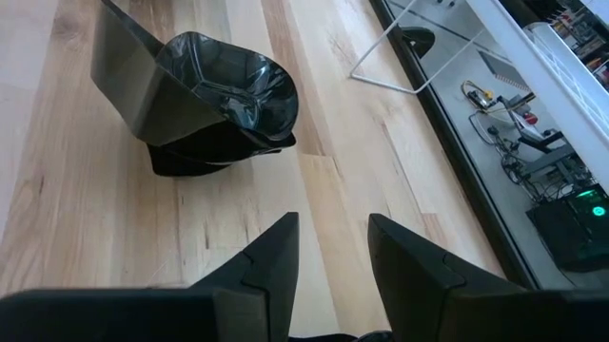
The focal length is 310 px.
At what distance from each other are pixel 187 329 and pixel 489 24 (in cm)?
27.9

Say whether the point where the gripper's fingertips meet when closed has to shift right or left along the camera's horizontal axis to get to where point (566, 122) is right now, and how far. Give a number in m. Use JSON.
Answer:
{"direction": "right", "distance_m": 0.149}

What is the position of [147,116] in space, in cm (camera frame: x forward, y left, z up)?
(13.4, 6.9, 2.4)

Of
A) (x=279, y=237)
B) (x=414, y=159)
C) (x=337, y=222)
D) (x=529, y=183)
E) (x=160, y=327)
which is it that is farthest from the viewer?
(x=529, y=183)

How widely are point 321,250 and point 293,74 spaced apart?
18.7 cm

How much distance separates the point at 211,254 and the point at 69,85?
14.3 centimetres

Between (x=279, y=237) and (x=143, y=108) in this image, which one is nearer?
(x=279, y=237)

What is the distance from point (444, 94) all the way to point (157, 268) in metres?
3.217

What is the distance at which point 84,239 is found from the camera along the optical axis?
16.0cm

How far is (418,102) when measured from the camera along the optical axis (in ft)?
1.426

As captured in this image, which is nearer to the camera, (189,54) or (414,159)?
(189,54)

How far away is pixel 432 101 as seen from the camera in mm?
426

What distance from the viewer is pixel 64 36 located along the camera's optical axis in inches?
8.37

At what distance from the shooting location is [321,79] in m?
0.343

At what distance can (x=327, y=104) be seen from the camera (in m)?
0.325

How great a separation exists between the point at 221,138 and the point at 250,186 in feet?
0.248

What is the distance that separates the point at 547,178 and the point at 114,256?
350.9 centimetres

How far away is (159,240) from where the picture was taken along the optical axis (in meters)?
0.178

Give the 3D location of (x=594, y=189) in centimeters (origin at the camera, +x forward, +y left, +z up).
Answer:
(220.0, -208.2, -12.5)

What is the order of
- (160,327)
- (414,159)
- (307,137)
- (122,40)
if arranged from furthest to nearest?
(414,159), (307,137), (122,40), (160,327)

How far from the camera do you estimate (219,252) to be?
0.629 ft

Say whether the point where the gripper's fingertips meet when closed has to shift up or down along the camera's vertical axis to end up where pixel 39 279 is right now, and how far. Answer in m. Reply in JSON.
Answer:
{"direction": "down", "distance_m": 0.032}

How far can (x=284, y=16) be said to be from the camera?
372 millimetres

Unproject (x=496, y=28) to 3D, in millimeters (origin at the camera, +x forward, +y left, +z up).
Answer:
(226, -141, 106)

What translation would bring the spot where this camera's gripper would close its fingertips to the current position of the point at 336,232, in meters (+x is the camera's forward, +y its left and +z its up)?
(0.137, -0.014, -0.029)

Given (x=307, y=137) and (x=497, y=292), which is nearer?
(x=497, y=292)

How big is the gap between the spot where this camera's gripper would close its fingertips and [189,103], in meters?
0.080
